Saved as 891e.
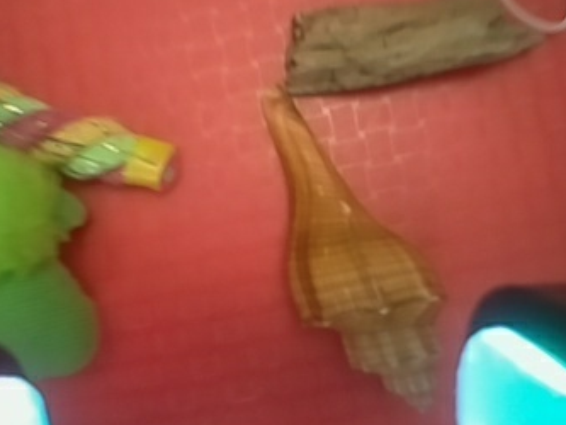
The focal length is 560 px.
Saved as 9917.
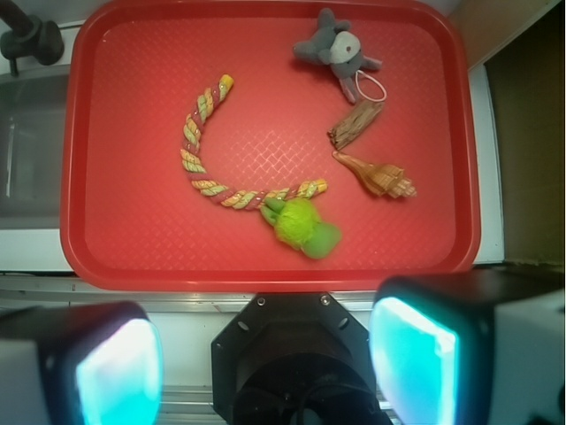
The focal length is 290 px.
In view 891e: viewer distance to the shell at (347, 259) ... 128 millimeters
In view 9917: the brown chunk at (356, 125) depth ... 279 millimeters
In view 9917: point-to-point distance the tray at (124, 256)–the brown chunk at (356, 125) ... 261 millimeters
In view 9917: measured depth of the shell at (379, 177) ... 268 millimeters
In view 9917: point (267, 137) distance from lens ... 294 millimeters
